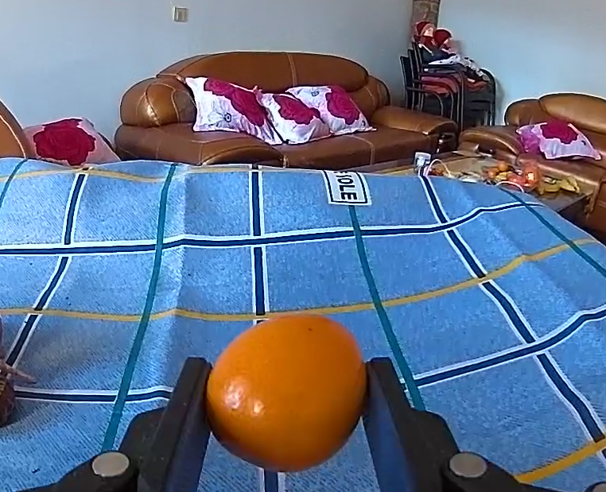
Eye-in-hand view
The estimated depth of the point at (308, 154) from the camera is 247.0 cm.
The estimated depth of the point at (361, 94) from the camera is 341.3 cm.
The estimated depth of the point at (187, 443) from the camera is 8.3 cm.
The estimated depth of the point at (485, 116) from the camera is 382.6 cm.
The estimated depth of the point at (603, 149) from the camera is 283.5 cm.
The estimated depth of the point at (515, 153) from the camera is 291.8 cm.
